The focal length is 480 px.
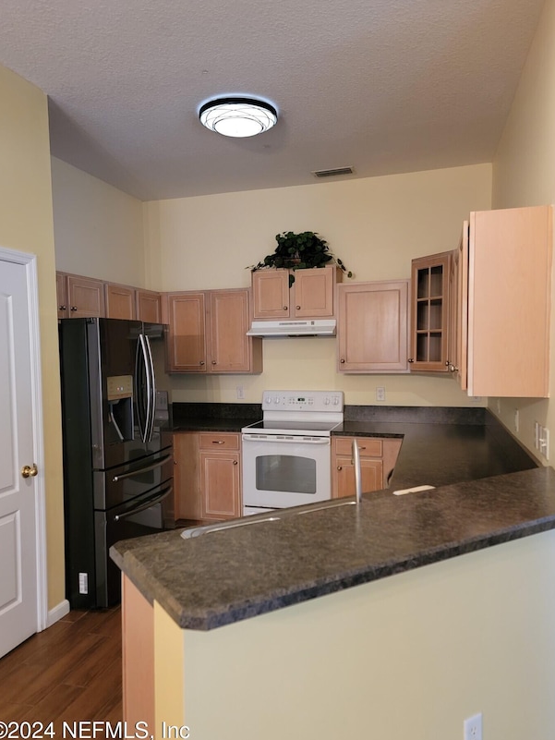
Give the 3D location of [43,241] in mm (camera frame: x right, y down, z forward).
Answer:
(-1305, -717, 2712)

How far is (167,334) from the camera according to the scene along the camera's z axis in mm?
4254

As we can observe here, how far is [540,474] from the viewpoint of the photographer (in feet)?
5.82

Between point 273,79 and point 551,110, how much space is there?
1372 millimetres

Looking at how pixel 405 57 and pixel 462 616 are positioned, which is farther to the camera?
pixel 405 57

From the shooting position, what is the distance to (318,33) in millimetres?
2154

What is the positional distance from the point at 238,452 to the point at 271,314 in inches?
46.9

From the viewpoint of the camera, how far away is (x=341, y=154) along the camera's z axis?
353 cm

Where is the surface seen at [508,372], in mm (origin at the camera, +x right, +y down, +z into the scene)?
(937, 11, 1939)

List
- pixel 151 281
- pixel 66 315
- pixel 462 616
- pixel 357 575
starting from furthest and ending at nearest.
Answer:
1. pixel 151 281
2. pixel 66 315
3. pixel 462 616
4. pixel 357 575

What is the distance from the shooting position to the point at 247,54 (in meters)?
2.30

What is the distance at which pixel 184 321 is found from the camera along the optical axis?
173 inches

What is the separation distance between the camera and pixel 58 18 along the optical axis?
6.72ft

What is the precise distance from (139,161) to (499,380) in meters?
3.01

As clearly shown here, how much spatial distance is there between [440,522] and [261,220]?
11.9 ft

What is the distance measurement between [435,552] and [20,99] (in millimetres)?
2869

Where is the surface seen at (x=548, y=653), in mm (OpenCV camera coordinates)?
(827, 864, 1451)

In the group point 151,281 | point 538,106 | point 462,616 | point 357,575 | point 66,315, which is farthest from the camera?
point 151,281

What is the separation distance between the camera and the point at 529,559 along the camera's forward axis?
1381mm

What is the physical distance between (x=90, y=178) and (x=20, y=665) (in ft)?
11.0

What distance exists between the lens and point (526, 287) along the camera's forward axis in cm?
188

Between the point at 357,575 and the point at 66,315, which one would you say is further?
the point at 66,315

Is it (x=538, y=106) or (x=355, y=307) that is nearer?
(x=538, y=106)
